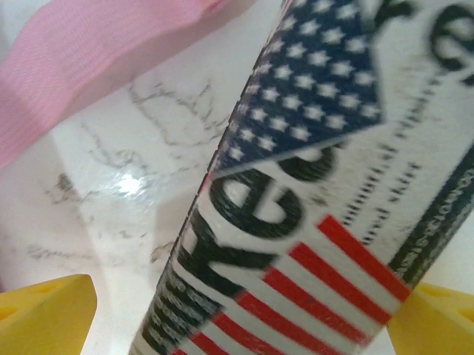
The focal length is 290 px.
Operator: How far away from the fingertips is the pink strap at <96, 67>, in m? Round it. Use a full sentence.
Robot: The gap from the gripper tips to the pink strap at <96, 67> is around 0.09 m.
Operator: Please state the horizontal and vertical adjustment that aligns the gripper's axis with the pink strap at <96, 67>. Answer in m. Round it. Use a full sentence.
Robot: It's 0.05 m left and 0.07 m up in the gripper's frame.
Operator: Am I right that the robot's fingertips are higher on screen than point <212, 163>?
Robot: No.
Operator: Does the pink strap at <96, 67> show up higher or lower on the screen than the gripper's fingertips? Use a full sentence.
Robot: In the picture, the pink strap at <96, 67> appears higher than the gripper's fingertips.
